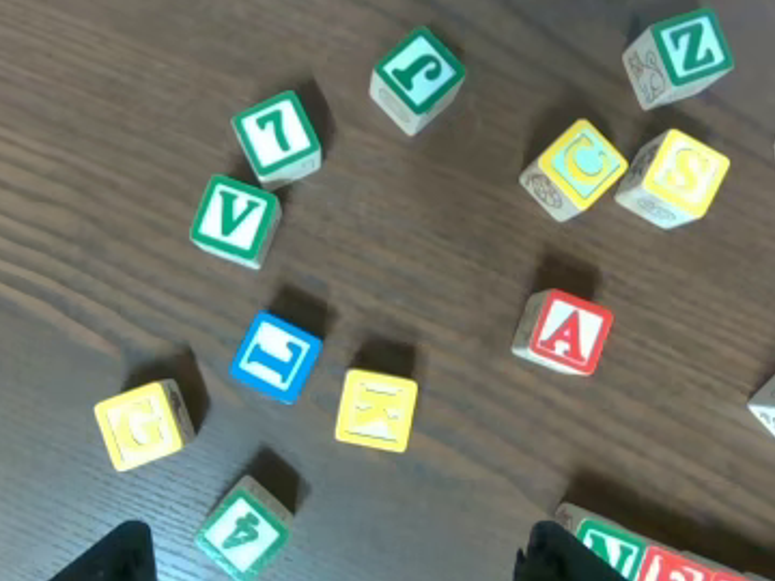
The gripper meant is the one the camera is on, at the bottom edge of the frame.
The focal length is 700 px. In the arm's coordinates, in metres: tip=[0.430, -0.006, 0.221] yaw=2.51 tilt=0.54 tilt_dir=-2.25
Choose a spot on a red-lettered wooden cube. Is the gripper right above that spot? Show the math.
Red-lettered wooden cube: at (565, 326)
Going straight down, the gripper lands at: (314, 427)
Offset right in the picture ~ 0.105 m
Offset up in the picture ~ 0.046 m
Picture right, in the arm's axes = (cos(yaw), sin(yaw)) = (cos(2.51), sin(2.51)) = (-0.807, 0.590)
Picture up, in the arm's axes = (-sin(yaw), cos(yaw)) = (-0.590, -0.807)
Move = offset right * picture right + offset up * picture up = 0.105 * (-0.807, 0.590) + 0.046 * (-0.590, -0.807) = (-0.112, 0.025) m
Target = tip + move = (0.430, -0.006) + (-0.112, 0.025) = (0.318, 0.019) m
Length of the move = sqrt((-0.112)**2 + 0.025**2) = 0.115 m
Lined up (within 0.02 m)? 0.115 >= 0.02, so no
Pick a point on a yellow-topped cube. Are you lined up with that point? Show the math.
Yellow-topped cube: at (578, 166)
Going straight down, the gripper lands at: (314, 427)
Offset right in the picture ~ 0.111 m
Offset up in the picture ~ 0.114 m
Picture right, in the arm's axes = (cos(yaw), sin(yaw)) = (cos(2.51), sin(2.51)) = (-0.807, 0.590)
Picture up, in the arm's axes = (-sin(yaw), cos(yaw)) = (-0.590, -0.807)
Move = offset right * picture right + offset up * picture up = 0.111 * (-0.807, 0.590) + 0.114 * (-0.590, -0.807) = (-0.157, -0.027) m
Target = tip + move = (0.430, -0.006) + (-0.157, -0.027) = (0.273, -0.033) m
Length of the move = sqrt((-0.157)**2 + (-0.027)**2) = 0.159 m
Lined up (within 0.02 m)? 0.159 >= 0.02, so no
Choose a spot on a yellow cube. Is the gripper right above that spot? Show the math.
Yellow cube: at (373, 414)
Going straight down, the gripper lands at: (314, 427)
Offset right in the picture ~ 0.025 m
Offset up in the picture ~ 0.008 m
Picture right, in the arm's axes = (cos(yaw), sin(yaw)) = (cos(2.51), sin(2.51)) = (-0.807, 0.590)
Picture up, in the arm's axes = (-sin(yaw), cos(yaw)) = (-0.590, -0.807)
Move = offset right * picture right + offset up * picture up = 0.025 * (-0.807, 0.590) + 0.008 * (-0.590, -0.807) = (-0.025, 0.008) m
Target = tip + move = (0.430, -0.006) + (-0.025, 0.008) = (0.405, 0.002) m
Length of the move = sqrt((-0.025)**2 + 0.008**2) = 0.026 m
Lined up (within 0.02 m)? 0.026 >= 0.02, so no
